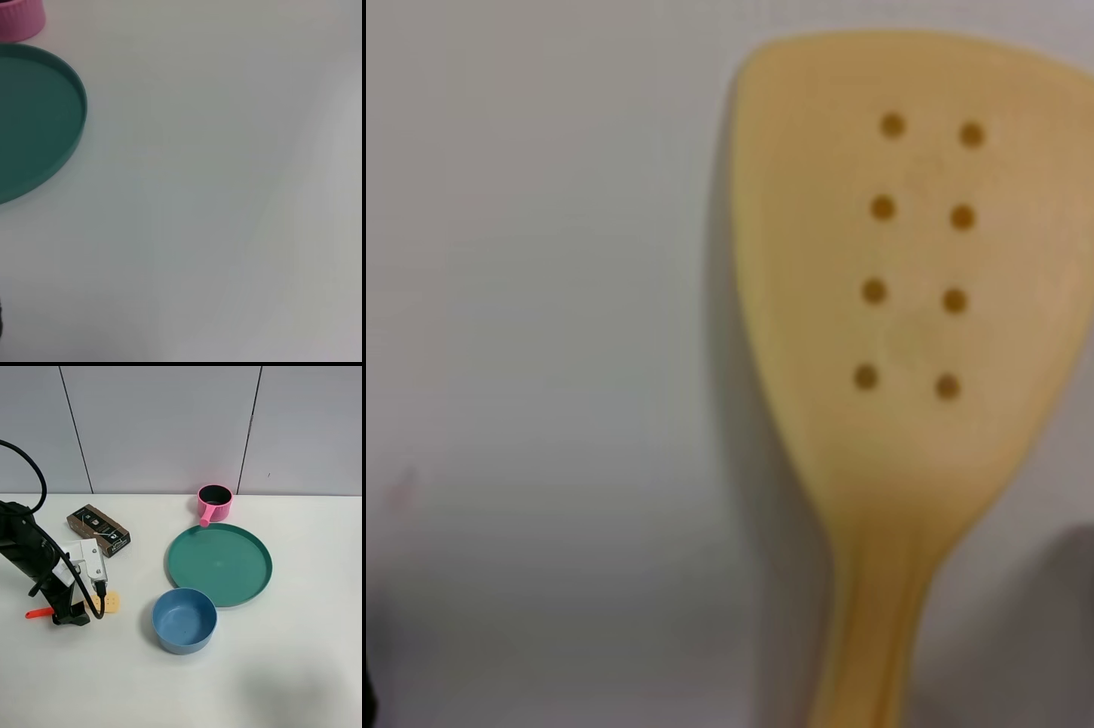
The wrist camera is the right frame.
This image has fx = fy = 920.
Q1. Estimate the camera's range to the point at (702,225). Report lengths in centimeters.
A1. 13.1

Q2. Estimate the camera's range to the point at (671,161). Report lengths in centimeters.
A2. 13.1

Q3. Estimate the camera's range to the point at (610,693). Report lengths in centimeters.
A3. 13.6

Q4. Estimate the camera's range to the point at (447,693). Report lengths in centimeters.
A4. 13.7

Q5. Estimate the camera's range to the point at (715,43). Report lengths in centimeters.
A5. 13.0

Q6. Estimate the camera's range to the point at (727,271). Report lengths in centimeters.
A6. 13.1

